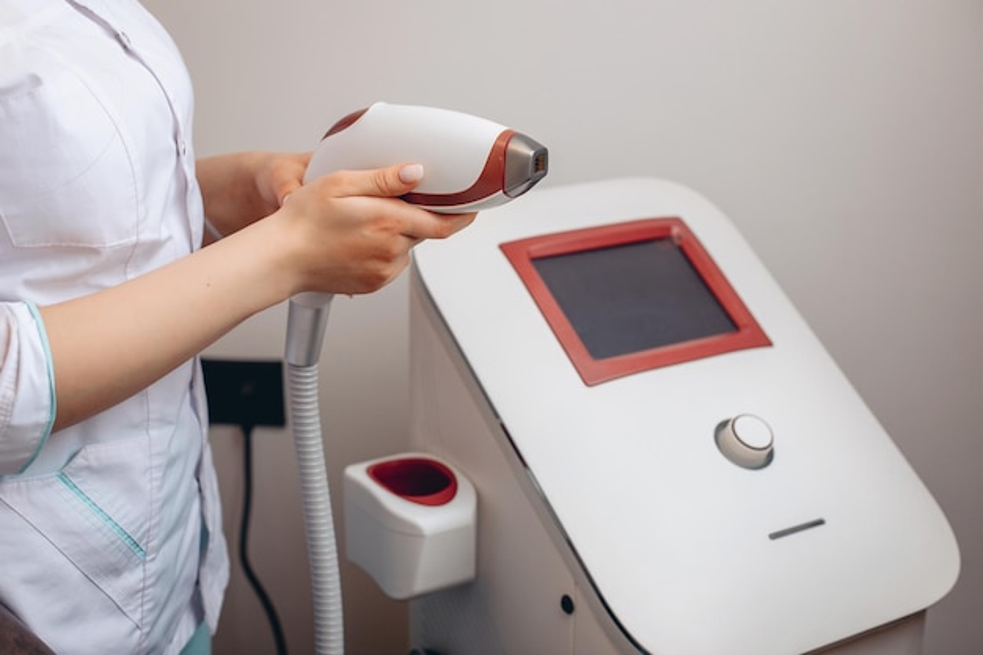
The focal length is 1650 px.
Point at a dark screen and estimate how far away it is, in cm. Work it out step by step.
Pixel: (633, 297)
Opposite edges: (539, 274), (734, 324)
Size in the image = √((734 - 539)² + (324 - 274)²) = 201 px
Physical size ≈ 16.9 cm
Depth = focal length · physical size / size in the image = 1650 · 16.9 / 201 = 138.7 cm
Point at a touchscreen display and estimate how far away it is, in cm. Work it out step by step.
Pixel: (632, 296)
Opposite edges: (503, 252), (767, 336)
Size in the image = √((767 - 503)² + (336 - 252)²) = 277 px
Physical size ≈ 23.2 cm
Depth = focal length · physical size / size in the image = 1650 · 23.2 / 277 = 138.2 cm
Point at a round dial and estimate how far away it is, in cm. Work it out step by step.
Pixel: (746, 440)
Opposite edges: (718, 424), (773, 457)
Size in the image = √((773 - 718)² + (457 - 424)²) = 64 px
Physical size ≈ 5.0 cm
Depth = focal length · physical size / size in the image = 1650 · 5.0 / 64 = 128.9 cm
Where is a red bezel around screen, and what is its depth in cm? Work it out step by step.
Pixel: (614, 239)
Opposite edges: (501, 248), (768, 340)
Size in the image = √((768 - 501)² + (340 - 248)²) = 282 px
Physical size ≈ 23.5 cm
Depth = focal length · physical size / size in the image = 1650 · 23.5 / 282 = 137.5 cm
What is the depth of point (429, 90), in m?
1.604
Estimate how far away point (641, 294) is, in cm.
139.6
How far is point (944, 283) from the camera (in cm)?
174.5
